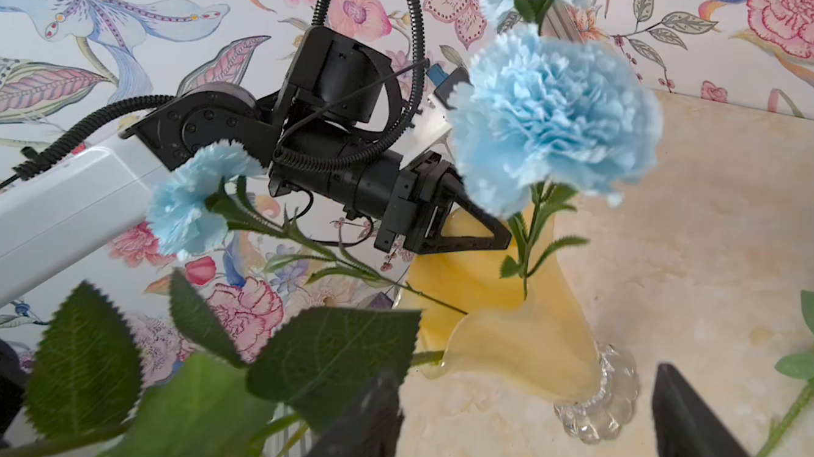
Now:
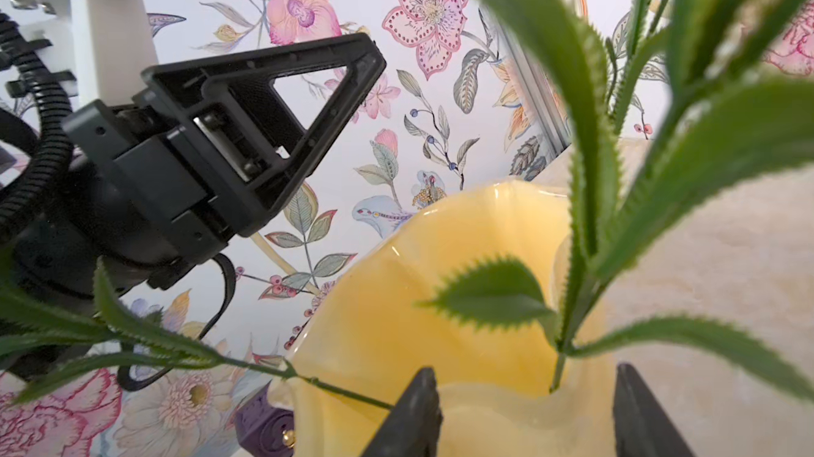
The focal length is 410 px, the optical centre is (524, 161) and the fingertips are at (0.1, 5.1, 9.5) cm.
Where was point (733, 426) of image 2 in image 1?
[685, 358]
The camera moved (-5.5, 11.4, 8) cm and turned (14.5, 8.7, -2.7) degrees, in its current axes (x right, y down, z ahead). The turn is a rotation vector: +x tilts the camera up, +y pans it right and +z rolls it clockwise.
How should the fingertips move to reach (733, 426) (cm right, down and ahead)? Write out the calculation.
Match in image 1: (685, 358)
Lens distortion: small
Corrected for the turn = (685, 358) rotated by (-14.5, -8.7, 2.7) degrees = (625, 499)
Parallax in x = 625 - 733 = -108 px
Pixels from centre = 625 - 524 = 101 px
Depth = (focal length * move right - pixels from centre * move ahead) / parallax = (410 * (-5.5) - 101 * 8) / (-108) = (-2255 - 808) / (-108) = -3063 / (-108) = 28.4 cm
Right of the camera ~ 14.5 cm
Down from the camera ~ 17.2 cm
Offset = (right, down, depth) - fingertips = (14.5, 17.2, 28.4) - (0.1, 5.1, 9.5) = (14.4, 12.1, 18.9) cm
Is that point where the fingertips would close? no
